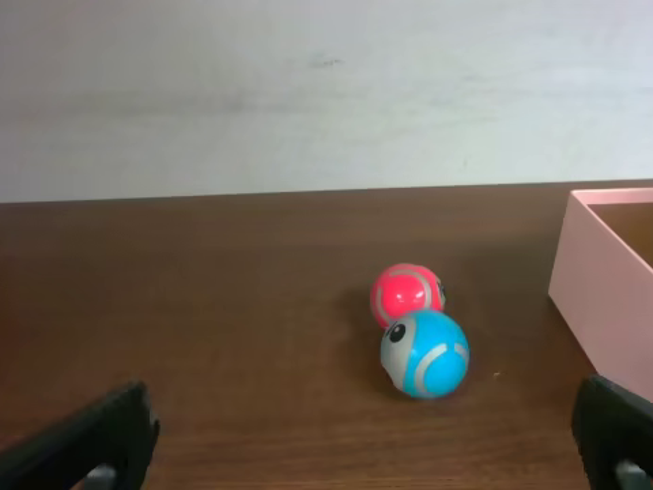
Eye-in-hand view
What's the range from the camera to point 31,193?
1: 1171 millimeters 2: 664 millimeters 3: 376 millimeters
2: 664 millimeters
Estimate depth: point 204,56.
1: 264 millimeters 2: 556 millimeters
2: 556 millimeters
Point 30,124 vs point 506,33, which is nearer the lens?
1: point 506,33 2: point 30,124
1: point 506,33
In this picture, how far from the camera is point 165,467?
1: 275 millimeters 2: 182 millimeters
1: 275 millimeters
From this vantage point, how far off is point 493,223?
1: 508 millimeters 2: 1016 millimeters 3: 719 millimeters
1: 508 millimeters
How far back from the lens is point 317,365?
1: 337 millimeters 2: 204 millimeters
1: 337 millimeters
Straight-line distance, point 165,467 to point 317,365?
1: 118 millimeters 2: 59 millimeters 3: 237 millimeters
1: 118 millimeters
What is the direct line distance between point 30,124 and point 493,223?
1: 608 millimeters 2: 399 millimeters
1: 608 millimeters
